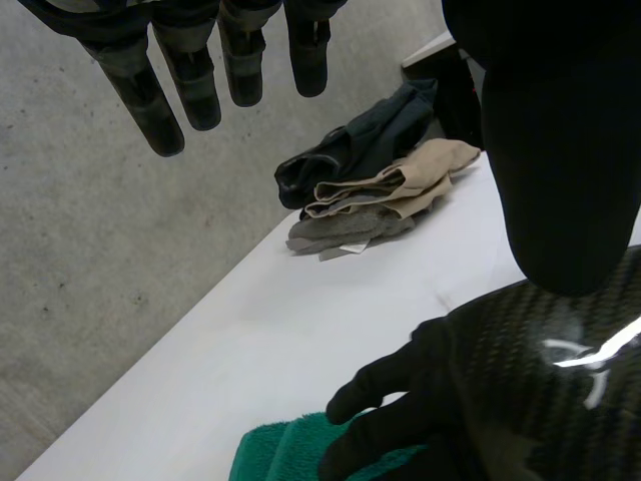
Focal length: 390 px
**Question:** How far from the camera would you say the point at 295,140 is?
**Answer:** 103.9 centimeters.

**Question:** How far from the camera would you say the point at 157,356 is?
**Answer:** 61.9 centimeters.

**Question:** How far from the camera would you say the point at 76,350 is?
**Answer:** 58.0 centimeters.

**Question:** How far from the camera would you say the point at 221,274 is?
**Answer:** 79.7 centimeters.

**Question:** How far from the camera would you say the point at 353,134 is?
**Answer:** 50.5 centimeters.

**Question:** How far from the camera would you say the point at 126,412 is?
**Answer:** 50.8 centimeters.

